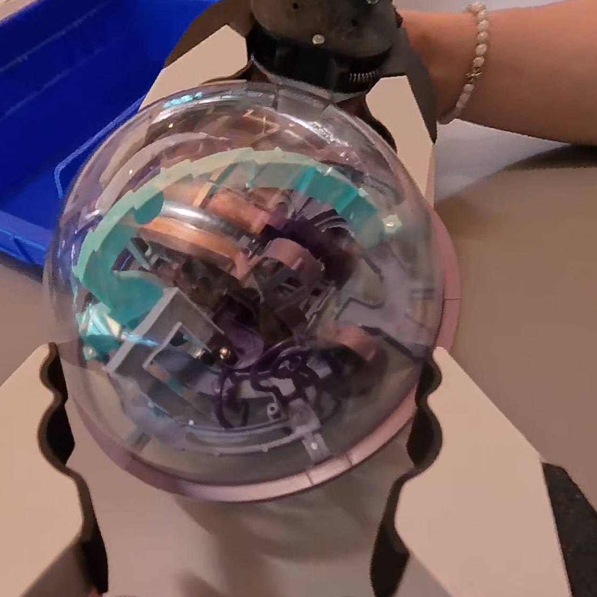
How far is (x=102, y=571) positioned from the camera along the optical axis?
0.217 feet

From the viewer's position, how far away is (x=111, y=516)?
0.196 m

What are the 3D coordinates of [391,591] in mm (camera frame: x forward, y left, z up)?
(67, -16, -50)

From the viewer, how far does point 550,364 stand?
257 mm

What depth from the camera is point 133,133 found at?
0.501 feet

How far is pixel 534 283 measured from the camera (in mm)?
299

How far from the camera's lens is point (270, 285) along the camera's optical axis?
0.419 ft

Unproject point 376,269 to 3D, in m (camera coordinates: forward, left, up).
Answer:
(0.137, -0.022, 0.007)

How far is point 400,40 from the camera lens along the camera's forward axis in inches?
10.12

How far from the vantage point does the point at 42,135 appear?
0.414 metres

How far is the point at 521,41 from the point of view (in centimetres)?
32.5

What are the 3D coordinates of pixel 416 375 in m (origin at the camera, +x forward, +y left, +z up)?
(0.136, -0.035, -0.025)
